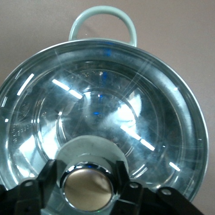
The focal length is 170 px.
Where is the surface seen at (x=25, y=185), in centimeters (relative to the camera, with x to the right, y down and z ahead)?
(-5.3, 5.1, 10.8)

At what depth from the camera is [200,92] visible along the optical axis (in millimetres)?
308

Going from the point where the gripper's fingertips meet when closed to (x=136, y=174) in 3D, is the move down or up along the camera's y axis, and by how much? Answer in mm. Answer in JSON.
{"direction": "down", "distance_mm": 28}

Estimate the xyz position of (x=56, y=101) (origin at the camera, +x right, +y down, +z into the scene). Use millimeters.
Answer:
(-67, -8, 226)

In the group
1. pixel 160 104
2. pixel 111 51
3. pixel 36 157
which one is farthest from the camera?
pixel 36 157

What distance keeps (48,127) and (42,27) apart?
0.17 meters

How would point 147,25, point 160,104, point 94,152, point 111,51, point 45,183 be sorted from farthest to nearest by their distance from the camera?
1. point 147,25
2. point 160,104
3. point 111,51
4. point 94,152
5. point 45,183

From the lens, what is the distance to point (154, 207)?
10.4 cm

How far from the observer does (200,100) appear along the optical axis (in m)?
0.31

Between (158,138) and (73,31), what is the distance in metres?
0.16

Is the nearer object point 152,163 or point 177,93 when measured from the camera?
point 177,93

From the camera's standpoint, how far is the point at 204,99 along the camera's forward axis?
1.017ft

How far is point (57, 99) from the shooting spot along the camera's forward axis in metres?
0.23

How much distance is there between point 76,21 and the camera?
17.3 cm

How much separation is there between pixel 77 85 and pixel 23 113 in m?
0.07

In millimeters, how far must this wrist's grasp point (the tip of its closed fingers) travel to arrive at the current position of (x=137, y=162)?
103

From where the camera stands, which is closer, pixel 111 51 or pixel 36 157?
pixel 111 51

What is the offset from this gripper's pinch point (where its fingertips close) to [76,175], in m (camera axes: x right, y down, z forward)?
(-0.003, -0.012, -0.032)

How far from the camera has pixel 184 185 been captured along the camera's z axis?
0.653ft

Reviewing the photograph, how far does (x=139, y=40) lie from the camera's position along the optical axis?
0.29m

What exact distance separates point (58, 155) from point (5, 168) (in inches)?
3.45

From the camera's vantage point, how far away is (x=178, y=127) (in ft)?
0.64

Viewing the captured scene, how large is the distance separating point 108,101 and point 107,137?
5.3 centimetres

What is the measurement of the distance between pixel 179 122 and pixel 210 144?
18.1cm

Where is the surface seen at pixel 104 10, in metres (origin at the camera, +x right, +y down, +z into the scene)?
(-0.003, -0.095, 0.170)

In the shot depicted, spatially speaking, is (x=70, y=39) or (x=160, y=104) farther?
(x=160, y=104)

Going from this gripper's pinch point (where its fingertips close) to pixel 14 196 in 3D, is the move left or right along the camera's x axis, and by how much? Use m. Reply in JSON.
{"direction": "left", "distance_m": 0.037}
